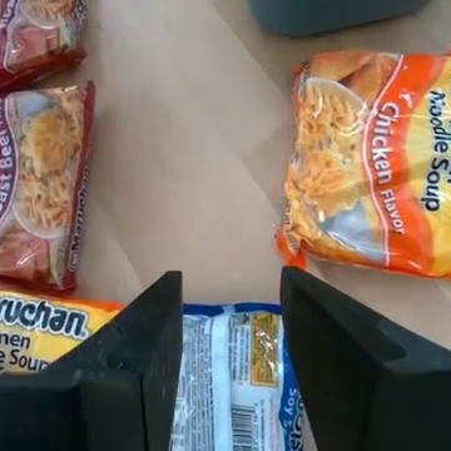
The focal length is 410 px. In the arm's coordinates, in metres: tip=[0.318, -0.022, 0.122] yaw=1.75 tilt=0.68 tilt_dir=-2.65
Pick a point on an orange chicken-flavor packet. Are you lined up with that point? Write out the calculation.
Orange chicken-flavor packet: pixel (395, 163)
Where the gripper would land if it went straight down: (258, 319)
Error right in the image ≈ 0.072 m
Error up in the image ≈ 0.075 m
Image right, in the arm's axes = (cos(yaw), sin(yaw)) = (cos(1.75), sin(1.75)) = (-0.178, 0.984)
Image up, in the arm's axes = (-sin(yaw), cos(yaw)) = (-0.984, -0.178)
Move = error right × image right + error up × image up = 0.072 × (-0.178, 0.984) + 0.075 × (-0.984, -0.178) = (-0.087, 0.057) m
New position = tip + move = (0.318, -0.022) + (-0.087, 0.057) = (0.231, 0.035) m
Length of the move = √((-0.087)² + 0.057²) = 0.104 m
Lined up (within 0.02 m)? 0.104 ≥ 0.02, so no
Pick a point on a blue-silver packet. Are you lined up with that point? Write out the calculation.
Blue-silver packet: pixel (229, 363)
Where the gripper would land if it went straight down: (258, 319)
Error right in the image ≈ -0.014 m
Error up in the image ≈ -0.021 m
Image right, in the arm's axes = (cos(yaw), sin(yaw)) = (cos(1.75), sin(1.75)) = (-0.178, 0.984)
Image up, in the arm's axes = (-sin(yaw), cos(yaw)) = (-0.984, -0.178)
Move = error right × image right + error up × image up = -0.014 × (-0.178, 0.984) + (-0.021) × (-0.984, -0.178) = (0.023, -0.010) m
New position = tip + move = (0.318, -0.022) + (0.023, -0.010) = (0.341, -0.032) m
Length of the move = √(0.023² + (-0.010)²) = 0.025 m
Lined up (within 0.02 m)? 0.025 ≥ 0.02, so no
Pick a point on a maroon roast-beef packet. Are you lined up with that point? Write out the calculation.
Maroon roast-beef packet: pixel (14, 188)
Where the gripper would land if it went straight down: (258, 319)
Error right in the image ≈ -0.142 m
Error up in the image ≈ 0.079 m
Image right, in the arm's axes = (cos(yaw), sin(yaw)) = (cos(1.75), sin(1.75)) = (-0.178, 0.984)
Image up, in the arm's axes = (-sin(yaw), cos(yaw)) = (-0.984, -0.178)
Move = error right × image right + error up × image up = -0.142 × (-0.178, 0.984) + 0.079 × (-0.984, -0.178) = (-0.052, -0.154) m
New position = tip + move = (0.318, -0.022) + (-0.052, -0.154) = (0.266, -0.176) m
Length of the move = √((-0.052)² + (-0.154)²) = 0.163 m
Lined up (within 0.02 m)? 0.163 ≥ 0.02, so no
